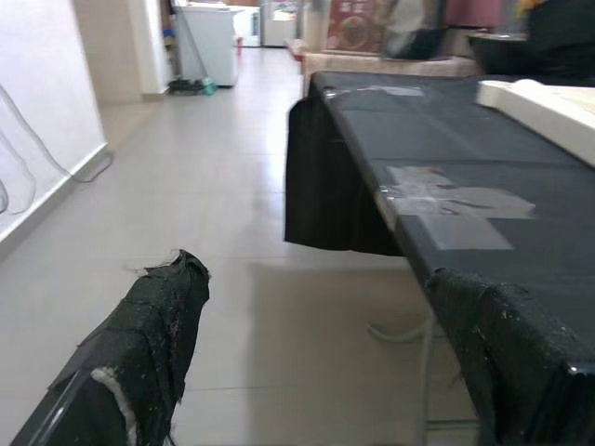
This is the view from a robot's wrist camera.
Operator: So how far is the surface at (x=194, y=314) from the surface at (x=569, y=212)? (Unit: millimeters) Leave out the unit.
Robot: 340
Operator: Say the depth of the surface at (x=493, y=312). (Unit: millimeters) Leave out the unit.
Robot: 75
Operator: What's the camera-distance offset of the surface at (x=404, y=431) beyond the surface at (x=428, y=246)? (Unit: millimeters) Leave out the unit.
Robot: 559
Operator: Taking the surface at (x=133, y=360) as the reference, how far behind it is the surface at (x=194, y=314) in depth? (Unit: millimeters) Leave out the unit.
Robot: 26
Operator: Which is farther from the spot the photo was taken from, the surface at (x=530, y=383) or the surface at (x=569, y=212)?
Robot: surface at (x=569, y=212)
